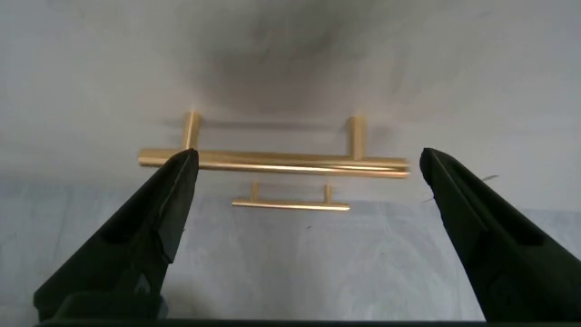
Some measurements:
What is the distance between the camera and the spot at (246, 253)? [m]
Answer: 0.577 m
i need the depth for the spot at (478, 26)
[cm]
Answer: 12.5 cm
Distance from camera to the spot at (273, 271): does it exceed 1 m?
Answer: no
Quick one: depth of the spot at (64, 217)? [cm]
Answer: 62.0 cm
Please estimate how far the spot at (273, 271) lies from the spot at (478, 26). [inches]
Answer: 20.7 in
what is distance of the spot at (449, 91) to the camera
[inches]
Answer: 6.7 in
